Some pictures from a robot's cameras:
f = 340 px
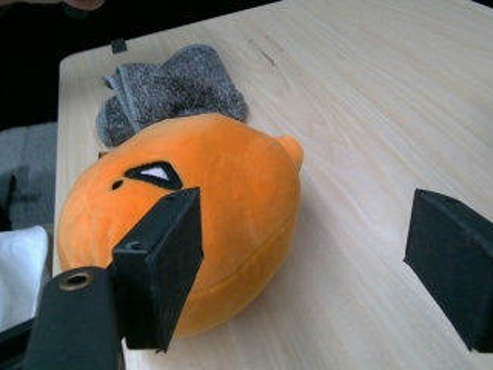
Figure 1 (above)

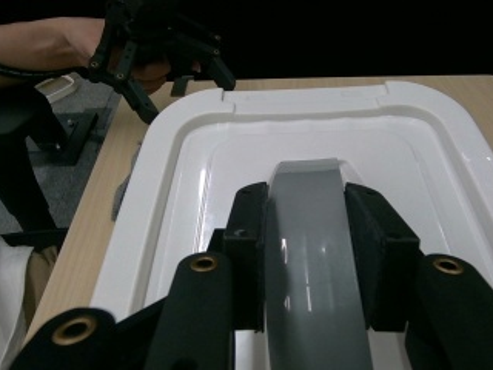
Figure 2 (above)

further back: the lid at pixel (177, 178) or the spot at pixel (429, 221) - the lid at pixel (177, 178)
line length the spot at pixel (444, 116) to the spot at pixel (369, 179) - 5.9 cm
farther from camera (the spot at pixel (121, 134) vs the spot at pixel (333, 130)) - the spot at pixel (121, 134)
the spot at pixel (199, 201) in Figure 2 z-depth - 13.6 cm
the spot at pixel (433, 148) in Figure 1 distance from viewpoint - 28.4 cm
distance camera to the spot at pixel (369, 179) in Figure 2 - 14.9 cm
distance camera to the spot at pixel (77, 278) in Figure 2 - 34.2 cm
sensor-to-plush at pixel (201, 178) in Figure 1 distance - 15.9 cm
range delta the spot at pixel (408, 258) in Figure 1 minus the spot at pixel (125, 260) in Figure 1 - 3.1 cm
